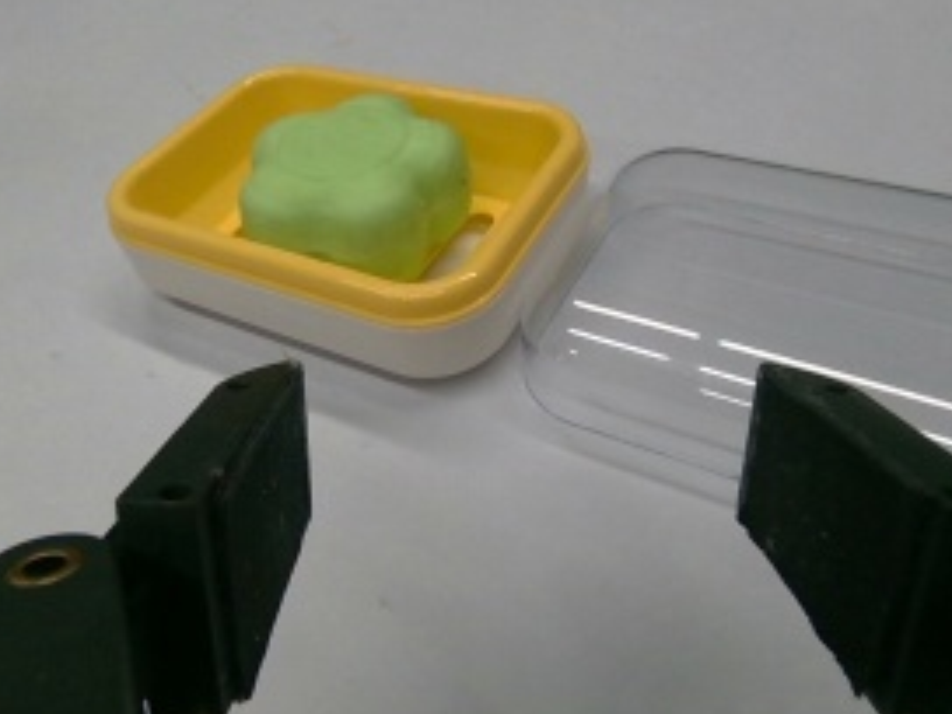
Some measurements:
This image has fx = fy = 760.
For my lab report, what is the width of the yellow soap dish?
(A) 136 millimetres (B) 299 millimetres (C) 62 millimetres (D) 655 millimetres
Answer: (A)
